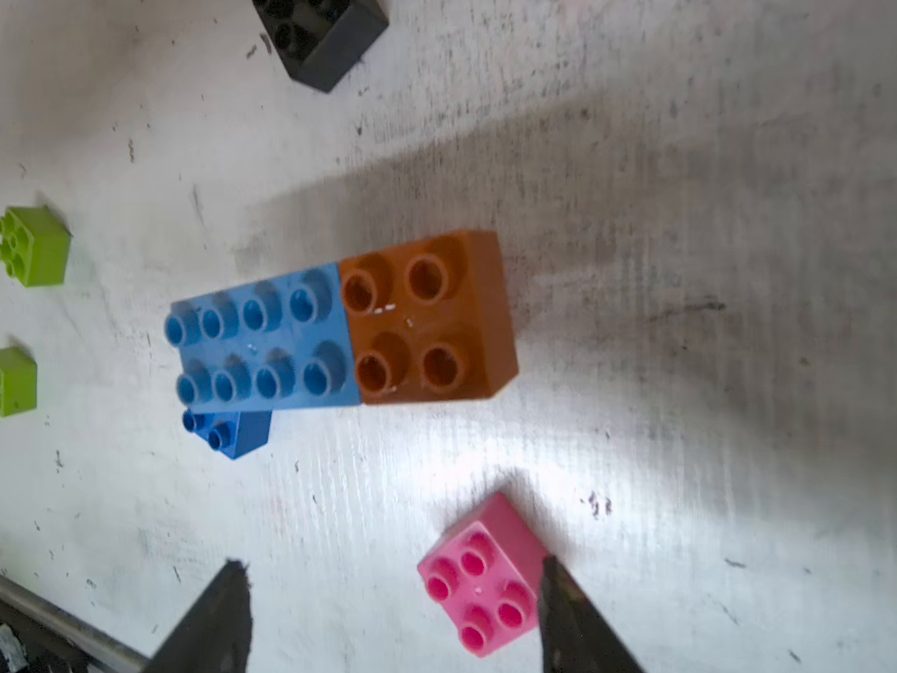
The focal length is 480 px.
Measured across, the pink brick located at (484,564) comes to 3.6cm.
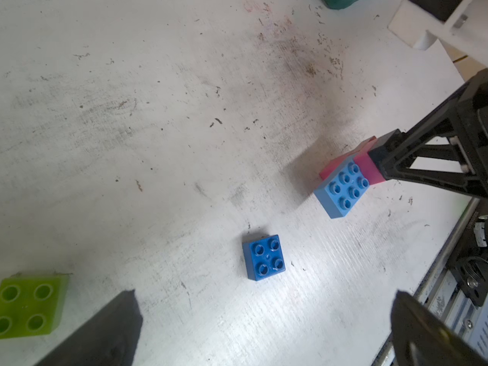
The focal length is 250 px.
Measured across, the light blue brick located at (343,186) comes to 3.5cm.
